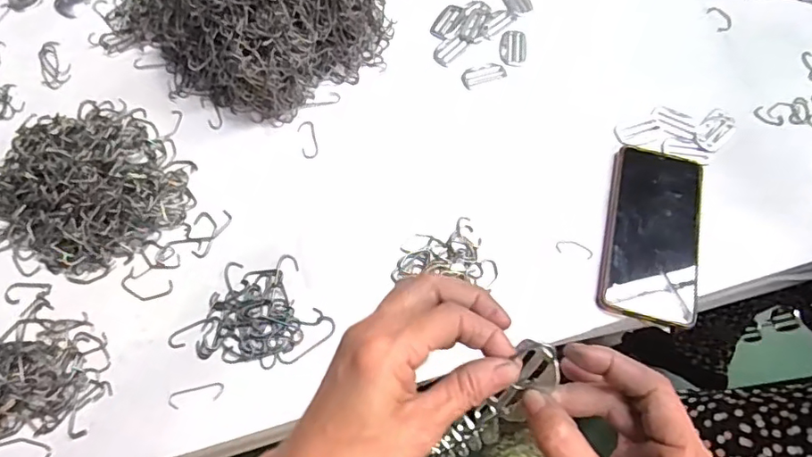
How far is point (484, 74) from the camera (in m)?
0.57
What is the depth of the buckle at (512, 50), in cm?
58.1
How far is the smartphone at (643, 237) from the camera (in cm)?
49.0
